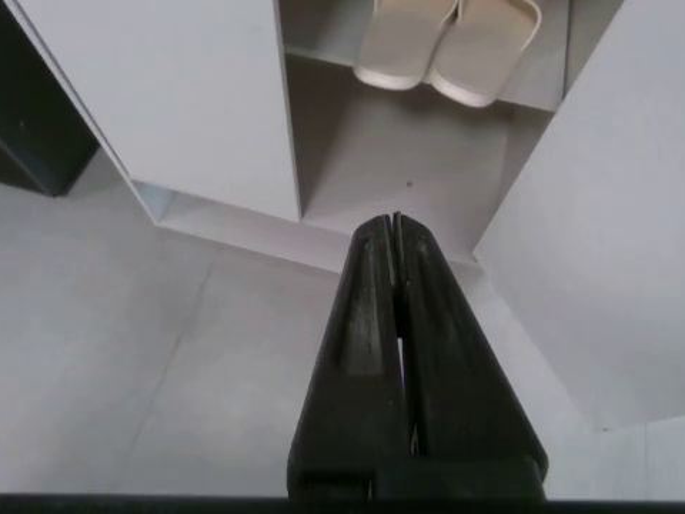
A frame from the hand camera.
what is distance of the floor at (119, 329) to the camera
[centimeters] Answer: 77.9 cm.
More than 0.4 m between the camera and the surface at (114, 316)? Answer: Yes.
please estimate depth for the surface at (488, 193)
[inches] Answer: 28.7 in.
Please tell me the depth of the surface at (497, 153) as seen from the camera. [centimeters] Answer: 75.3 cm.
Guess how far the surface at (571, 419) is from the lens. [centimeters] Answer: 68.3 cm.
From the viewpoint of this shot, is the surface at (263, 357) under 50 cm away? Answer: No.
